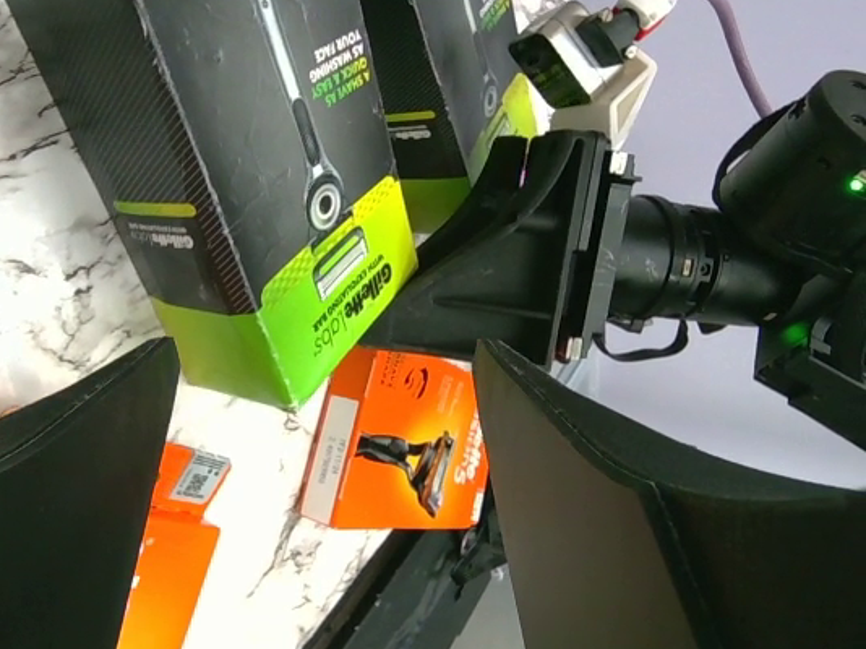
For an observer way out past the orange pack at (399, 461) and the black Gillette razor pack at (187, 8), facing the camera, which would be the background object, the black Gillette razor pack at (187, 8) or the orange pack at (399, 461)?
=> the black Gillette razor pack
If a tracker's offset is estimated x minus true x (rightward positive), and it put the estimate on the black Gillette razor pack at (187, 8) when the truth was the orange pack at (399, 461), is the offset positive or negative?
=> negative
Would the camera flash's light be stronger by the time it reached the orange pack at (399, 461) than at the black Gillette razor pack at (187, 8)?
=> no
Picture a shutter sliding up over the image from the bottom. Which gets covered first: the black Gillette razor pack at (187, 8) or the orange pack at (399, 461)?
=> the orange pack
